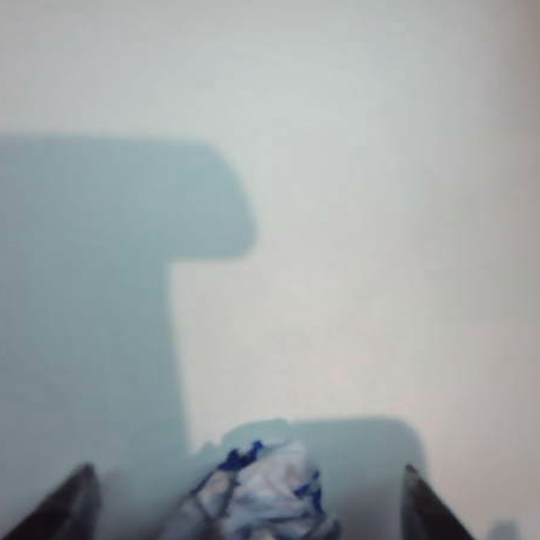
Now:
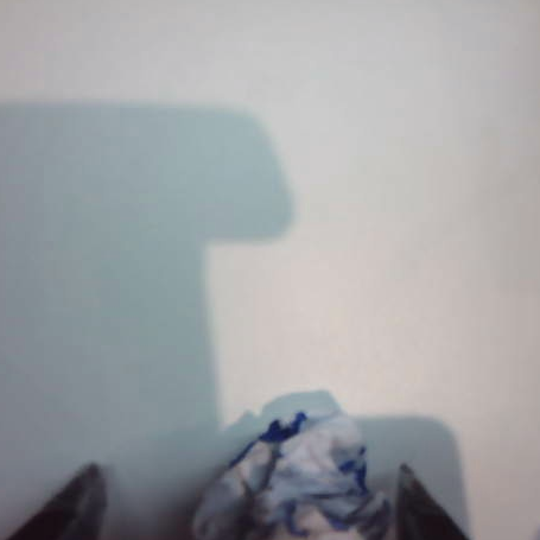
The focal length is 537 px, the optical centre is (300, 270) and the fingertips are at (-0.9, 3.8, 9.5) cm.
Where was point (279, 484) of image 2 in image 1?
[236, 511]
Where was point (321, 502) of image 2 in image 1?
[275, 526]
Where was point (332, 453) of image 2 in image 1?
[287, 479]
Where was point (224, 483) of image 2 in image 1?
[185, 512]
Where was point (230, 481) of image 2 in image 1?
[190, 510]
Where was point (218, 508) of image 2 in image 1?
[179, 536]
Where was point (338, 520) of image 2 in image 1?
out of view
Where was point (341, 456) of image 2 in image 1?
[295, 481]
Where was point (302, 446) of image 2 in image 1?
[258, 474]
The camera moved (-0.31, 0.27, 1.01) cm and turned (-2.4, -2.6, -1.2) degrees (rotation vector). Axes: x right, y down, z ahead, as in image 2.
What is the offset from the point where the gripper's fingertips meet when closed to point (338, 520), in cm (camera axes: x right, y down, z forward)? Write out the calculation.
Same point in image 1: out of view, so can't triangulate
Estimated depth ≈ 8.8 cm
Right of the camera = (x − centre x) × depth ÷ focal length = (338 − 300) × 8.8 ÷ 537 = 0.6 cm
Down from the camera = (y − centre y) × depth ÷ focal length = (520 − 270) × 8.8 ÷ 537 = 4.1 cm
Offset = (right, down, depth) − fingertips = (0.6, 4.1, 8.8) − (-0.9, 3.8, 9.5) = (1.5, 0.3, -0.7) cm
Between the fingers? yes
